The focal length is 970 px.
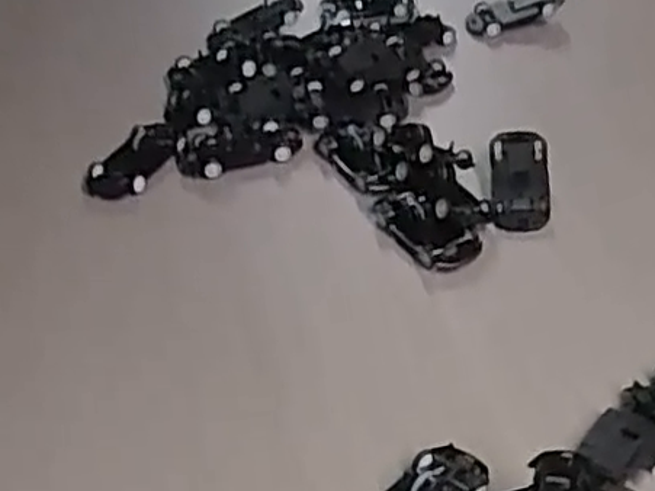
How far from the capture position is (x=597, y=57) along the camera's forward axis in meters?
0.589

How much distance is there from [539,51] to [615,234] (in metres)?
0.135

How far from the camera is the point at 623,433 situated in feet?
1.186

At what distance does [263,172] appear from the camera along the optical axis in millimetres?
522

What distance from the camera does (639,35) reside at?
23.69 inches

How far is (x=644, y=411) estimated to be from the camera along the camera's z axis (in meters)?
0.371

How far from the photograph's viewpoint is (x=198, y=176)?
0.530 meters

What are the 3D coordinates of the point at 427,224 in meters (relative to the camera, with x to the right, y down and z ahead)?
(0.048, -0.010, 0.462)

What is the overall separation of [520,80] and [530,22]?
4.9 cm

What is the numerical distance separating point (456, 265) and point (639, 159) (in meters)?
0.180

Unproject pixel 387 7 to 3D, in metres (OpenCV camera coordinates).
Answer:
(0.039, -0.149, 0.626)

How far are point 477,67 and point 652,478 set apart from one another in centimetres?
31.5

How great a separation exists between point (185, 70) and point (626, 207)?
266mm

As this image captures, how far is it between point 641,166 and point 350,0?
214 millimetres

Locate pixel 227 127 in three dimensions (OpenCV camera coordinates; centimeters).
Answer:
(-5.2, -6.2, 53.8)

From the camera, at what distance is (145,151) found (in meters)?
0.536

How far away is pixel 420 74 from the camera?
22.02 inches

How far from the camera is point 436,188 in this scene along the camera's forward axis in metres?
0.474
